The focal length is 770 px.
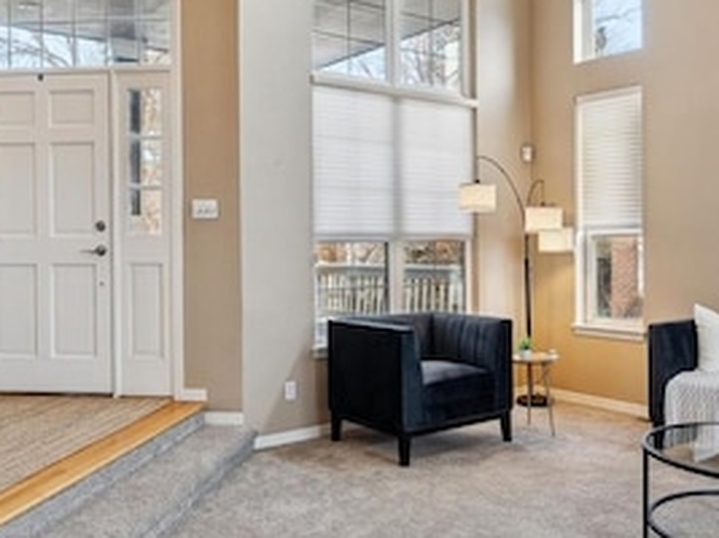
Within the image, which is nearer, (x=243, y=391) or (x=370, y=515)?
(x=370, y=515)

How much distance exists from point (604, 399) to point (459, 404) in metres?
1.74

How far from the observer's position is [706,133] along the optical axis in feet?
16.7

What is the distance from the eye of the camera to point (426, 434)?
15.2ft

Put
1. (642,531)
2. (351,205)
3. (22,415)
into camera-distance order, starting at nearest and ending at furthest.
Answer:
(642,531) → (22,415) → (351,205)

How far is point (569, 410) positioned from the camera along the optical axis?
5.82 m

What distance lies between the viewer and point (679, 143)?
524 centimetres

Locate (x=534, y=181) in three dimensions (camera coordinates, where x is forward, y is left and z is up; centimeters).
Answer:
(626, -145, 73)

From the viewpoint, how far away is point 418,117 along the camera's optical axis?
5.66 m

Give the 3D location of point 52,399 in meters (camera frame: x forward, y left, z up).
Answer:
(4.84, 1.87, -0.80)

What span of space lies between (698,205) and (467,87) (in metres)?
1.95

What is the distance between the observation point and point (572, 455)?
4550 millimetres

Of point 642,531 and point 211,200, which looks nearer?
point 642,531

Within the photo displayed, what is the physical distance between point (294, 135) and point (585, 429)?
2773 millimetres

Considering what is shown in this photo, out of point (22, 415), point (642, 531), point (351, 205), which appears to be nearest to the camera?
point (642, 531)

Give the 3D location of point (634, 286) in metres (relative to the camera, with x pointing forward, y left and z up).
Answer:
(5.65, -2.06, -0.13)

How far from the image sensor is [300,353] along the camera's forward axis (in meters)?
4.99

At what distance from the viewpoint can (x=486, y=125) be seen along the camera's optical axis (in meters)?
6.02

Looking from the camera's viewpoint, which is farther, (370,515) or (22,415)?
(22,415)

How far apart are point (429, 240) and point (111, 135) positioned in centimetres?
235

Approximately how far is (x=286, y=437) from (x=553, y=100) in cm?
338

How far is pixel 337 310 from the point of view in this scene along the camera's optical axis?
17.5 feet

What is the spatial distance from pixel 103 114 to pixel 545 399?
3.74 metres
